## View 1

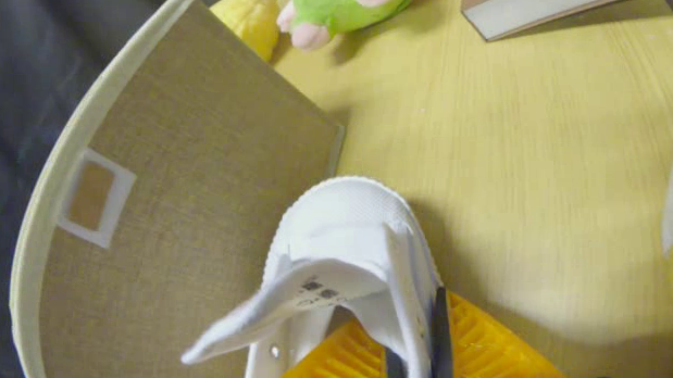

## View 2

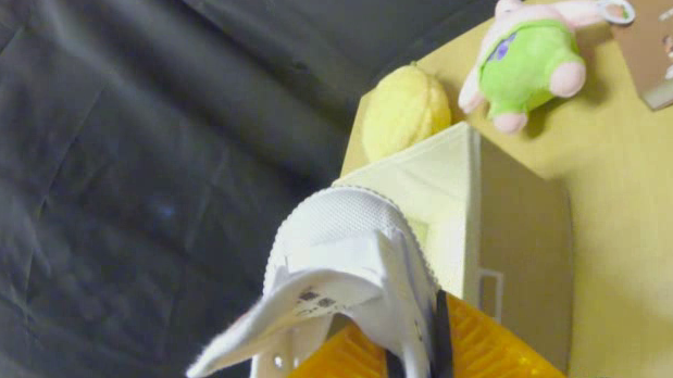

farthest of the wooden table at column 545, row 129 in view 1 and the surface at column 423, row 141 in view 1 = The surface at column 423, row 141 in view 1
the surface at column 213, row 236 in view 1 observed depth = 0.18 m
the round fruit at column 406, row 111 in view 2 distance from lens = 0.48 m
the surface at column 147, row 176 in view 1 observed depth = 0.15 m
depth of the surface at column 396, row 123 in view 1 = 0.25 m
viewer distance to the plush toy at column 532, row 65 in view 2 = 0.31 m
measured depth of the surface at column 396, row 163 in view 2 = 0.32 m
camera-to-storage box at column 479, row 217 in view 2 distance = 0.20 m
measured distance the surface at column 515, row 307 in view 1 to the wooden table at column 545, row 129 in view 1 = 0.12 m
